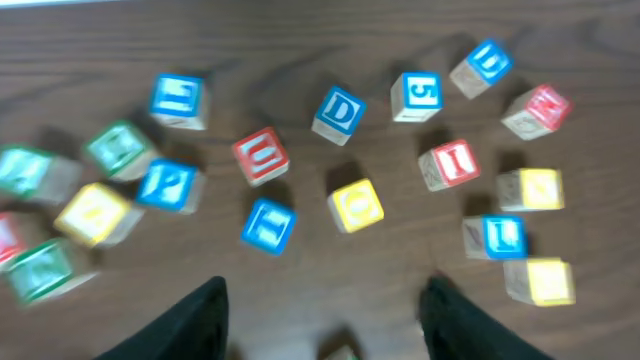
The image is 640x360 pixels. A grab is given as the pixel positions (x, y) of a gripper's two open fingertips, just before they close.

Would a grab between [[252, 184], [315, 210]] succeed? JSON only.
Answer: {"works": false, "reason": "slips"}

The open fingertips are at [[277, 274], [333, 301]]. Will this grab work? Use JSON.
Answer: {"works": false, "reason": "misses"}

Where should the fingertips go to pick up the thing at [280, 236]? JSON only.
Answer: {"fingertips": [[238, 213], [302, 240]]}

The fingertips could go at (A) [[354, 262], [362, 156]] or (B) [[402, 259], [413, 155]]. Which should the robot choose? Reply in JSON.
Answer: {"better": "A", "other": "misses"}

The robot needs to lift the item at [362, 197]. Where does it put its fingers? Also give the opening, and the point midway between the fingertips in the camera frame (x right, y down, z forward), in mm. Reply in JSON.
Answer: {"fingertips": [[320, 220], [380, 193]], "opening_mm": 53, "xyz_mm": [22, 21, 254]}

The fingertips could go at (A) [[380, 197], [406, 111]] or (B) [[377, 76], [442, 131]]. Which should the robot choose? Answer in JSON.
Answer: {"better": "B", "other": "finger_hits_object"}

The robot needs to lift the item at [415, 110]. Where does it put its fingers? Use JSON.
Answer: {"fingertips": [[401, 144], [420, 62]]}

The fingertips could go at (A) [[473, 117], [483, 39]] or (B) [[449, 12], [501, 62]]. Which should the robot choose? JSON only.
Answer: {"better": "A", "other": "slips"}

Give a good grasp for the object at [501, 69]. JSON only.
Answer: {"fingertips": [[454, 42], [492, 109]]}

